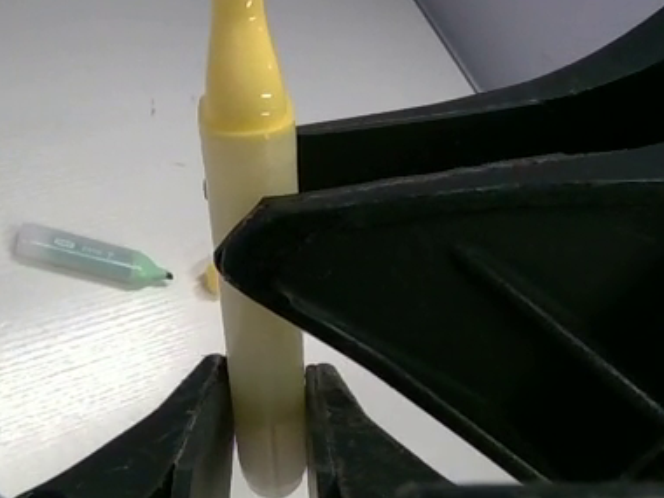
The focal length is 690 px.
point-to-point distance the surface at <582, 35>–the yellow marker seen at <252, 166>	83 cm
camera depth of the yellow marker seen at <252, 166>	10 cm
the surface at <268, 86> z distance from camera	10 cm
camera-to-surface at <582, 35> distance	84 cm
